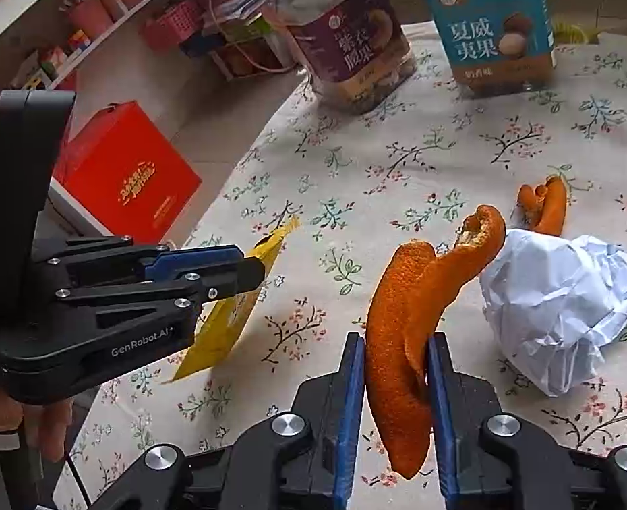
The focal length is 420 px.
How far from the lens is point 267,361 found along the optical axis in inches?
11.36

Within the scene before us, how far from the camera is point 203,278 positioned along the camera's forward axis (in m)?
0.197

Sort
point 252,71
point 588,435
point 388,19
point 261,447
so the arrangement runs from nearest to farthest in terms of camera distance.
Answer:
point 261,447 → point 588,435 → point 388,19 → point 252,71

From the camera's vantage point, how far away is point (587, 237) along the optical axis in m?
0.195

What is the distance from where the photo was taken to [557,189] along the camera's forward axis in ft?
0.748

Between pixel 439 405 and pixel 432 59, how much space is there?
0.407m

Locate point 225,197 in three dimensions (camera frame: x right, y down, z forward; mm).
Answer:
(-93, -59, 428)

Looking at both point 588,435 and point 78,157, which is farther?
point 78,157

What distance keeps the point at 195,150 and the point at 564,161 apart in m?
1.119

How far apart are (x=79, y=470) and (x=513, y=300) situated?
16.17 inches

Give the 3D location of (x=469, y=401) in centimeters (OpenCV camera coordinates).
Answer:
(3.4, 3.4, 8.6)

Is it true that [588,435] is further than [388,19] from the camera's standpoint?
No

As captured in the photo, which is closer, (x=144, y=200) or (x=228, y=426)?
(x=228, y=426)

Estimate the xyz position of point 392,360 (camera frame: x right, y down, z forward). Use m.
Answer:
(0.021, 0.030, 0.112)

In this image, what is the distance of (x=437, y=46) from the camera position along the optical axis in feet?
1.328

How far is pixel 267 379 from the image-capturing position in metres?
0.280

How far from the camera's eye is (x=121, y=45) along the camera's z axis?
1.130 metres

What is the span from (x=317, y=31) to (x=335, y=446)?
0.344 m

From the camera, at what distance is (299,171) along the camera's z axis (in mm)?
398

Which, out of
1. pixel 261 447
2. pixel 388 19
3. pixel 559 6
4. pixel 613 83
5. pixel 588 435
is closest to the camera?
pixel 261 447

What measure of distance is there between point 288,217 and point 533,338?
0.248 meters

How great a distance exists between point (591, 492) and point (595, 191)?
23.7cm

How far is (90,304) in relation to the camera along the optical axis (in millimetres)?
152
